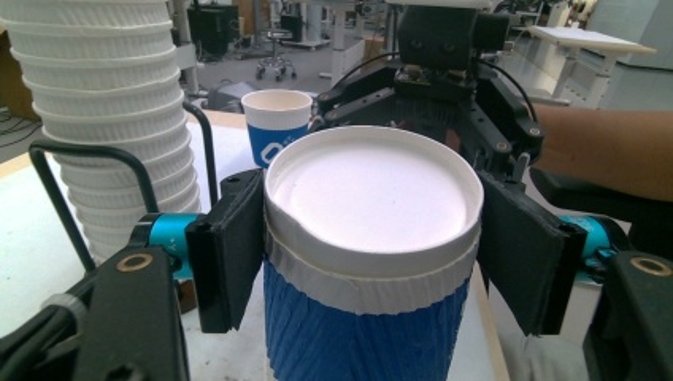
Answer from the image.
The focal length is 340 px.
**Estimate the camera's range to point column 456, row 318.
(A) 8.8 centimeters
(B) 16.1 centimeters**
(A)

**How much distance lies between point column 456, row 318 and point column 53, row 103, point to point?
(A) 21.2 centimeters
(B) 31.8 centimeters
(C) 47.8 centimeters**
(A)

**What depth would a depth sensor at the camera report for point column 232, row 307?
(A) 7.7 centimeters
(B) 5.1 centimeters
(C) 3.3 centimeters**
(A)

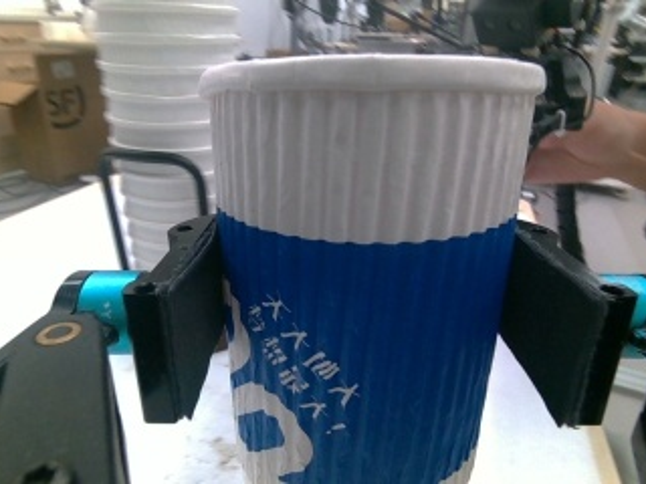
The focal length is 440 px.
**Estimate the camera's range to point column 445, row 432.
(A) 14.7 centimeters
(B) 25.9 centimeters
(C) 8.3 centimeters
(D) 4.7 centimeters**
(C)

**How much distance lies between point column 473, row 178 and point column 85, row 329, point to point?
(A) 12.3 centimeters
(B) 1.7 centimeters
(C) 3.3 centimeters
(D) 6.3 centimeters**
(D)

**What depth would a depth sensor at the camera report for point column 473, row 178?
(A) 4.2 centimeters
(B) 10.7 centimeters
(C) 6.7 centimeters
(D) 2.6 centimeters**
(C)

